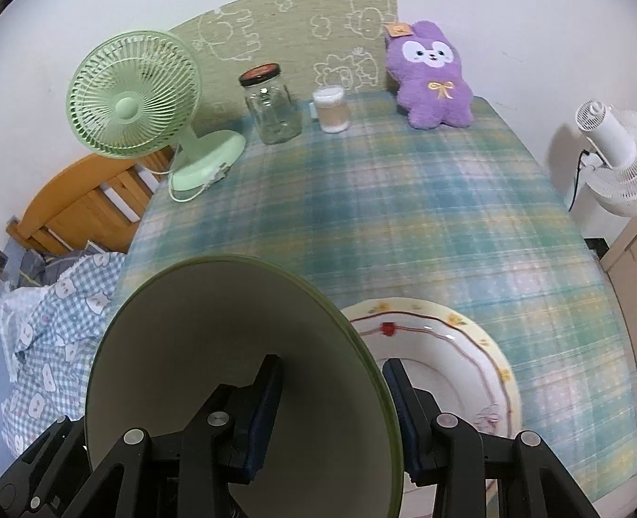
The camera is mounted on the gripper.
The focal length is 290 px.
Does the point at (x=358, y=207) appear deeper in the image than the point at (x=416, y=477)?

yes

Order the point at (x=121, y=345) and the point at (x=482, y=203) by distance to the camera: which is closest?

That would be the point at (x=121, y=345).

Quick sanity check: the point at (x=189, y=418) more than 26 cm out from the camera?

no

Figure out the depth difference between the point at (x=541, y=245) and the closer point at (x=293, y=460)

17.1 cm farther.

